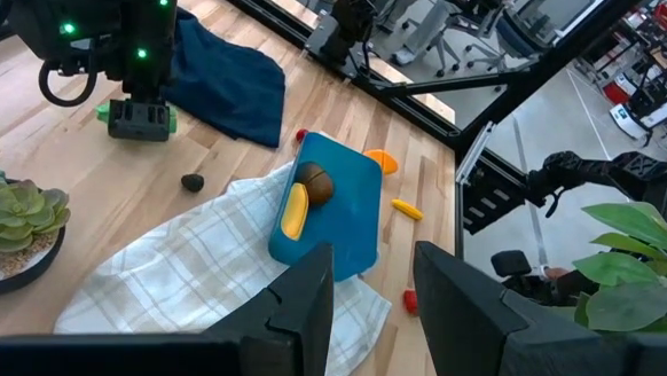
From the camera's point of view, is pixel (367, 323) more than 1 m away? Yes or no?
No.
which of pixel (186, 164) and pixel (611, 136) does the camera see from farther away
Pixel (611, 136).
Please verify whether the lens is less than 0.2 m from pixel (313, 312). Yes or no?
Yes.
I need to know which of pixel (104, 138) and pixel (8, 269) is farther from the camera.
Pixel (104, 138).
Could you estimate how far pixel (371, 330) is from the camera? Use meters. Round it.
0.48 m.
